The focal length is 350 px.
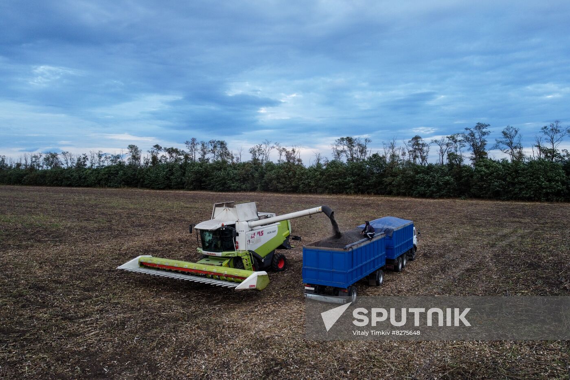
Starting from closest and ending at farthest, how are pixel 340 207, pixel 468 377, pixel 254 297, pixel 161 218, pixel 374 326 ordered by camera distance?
pixel 468 377
pixel 374 326
pixel 254 297
pixel 161 218
pixel 340 207

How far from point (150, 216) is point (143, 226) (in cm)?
458

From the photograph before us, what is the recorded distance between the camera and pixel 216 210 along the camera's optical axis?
36.4 feet

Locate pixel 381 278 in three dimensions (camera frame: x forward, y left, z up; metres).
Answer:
(10.30, -2.83, -2.60)

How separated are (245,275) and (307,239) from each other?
28.9 ft

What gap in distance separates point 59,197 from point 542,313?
150 ft

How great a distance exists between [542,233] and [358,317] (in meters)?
14.7

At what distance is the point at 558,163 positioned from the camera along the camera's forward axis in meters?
35.8

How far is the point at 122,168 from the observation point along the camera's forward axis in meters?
67.4

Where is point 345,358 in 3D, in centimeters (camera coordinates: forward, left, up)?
(627, -108, -300)

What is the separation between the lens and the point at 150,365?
6.16 m

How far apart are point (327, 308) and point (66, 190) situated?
5952 cm

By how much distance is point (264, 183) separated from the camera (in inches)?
2137

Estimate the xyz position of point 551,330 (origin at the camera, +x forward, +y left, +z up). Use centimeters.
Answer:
(720, -545, -288)

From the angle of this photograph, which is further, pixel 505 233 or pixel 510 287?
pixel 505 233

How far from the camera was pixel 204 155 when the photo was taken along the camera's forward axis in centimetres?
7738

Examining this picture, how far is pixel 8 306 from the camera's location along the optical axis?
8.73 metres

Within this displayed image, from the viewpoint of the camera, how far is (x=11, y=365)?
619 cm

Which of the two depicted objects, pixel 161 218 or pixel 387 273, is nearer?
pixel 387 273

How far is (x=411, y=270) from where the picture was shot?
11812 mm

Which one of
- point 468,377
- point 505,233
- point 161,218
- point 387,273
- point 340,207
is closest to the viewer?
point 468,377

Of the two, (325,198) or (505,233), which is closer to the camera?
(505,233)

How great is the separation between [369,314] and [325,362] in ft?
7.95
